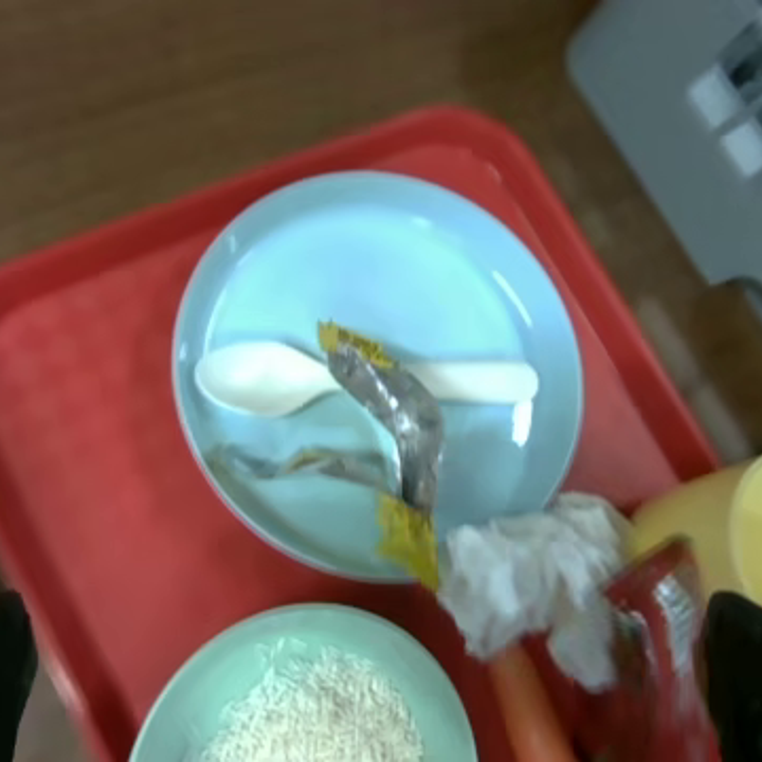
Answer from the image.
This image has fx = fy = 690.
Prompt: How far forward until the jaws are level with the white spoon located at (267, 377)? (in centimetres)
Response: About 19.4 centimetres.

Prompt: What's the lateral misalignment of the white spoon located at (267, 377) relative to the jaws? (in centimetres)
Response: Looks like 4.4 centimetres to the left.

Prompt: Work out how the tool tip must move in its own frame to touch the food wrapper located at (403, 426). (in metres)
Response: In the gripper's frame, the offset from the fingertips to the food wrapper located at (403, 426) is 0.013 metres to the right, 0.064 metres down and 0.168 metres forward.

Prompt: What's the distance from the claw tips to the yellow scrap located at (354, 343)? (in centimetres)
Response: The fingertips are 20.8 centimetres from the yellow scrap located at (354, 343).

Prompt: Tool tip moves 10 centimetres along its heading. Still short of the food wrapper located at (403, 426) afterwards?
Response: Yes.

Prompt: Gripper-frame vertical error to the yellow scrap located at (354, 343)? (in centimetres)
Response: The up/down offset of the yellow scrap located at (354, 343) from the tool axis, in the gripper frame, is 4.3 centimetres down.

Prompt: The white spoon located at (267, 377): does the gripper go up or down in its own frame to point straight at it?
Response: In the tool frame, pointing straight at the white spoon located at (267, 377) requires the gripper to move down.

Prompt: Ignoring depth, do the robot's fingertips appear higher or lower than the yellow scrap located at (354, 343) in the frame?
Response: In the frame, the robot's fingertips appear lower than the yellow scrap located at (354, 343).

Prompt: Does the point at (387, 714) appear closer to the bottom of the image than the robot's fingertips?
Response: Yes.

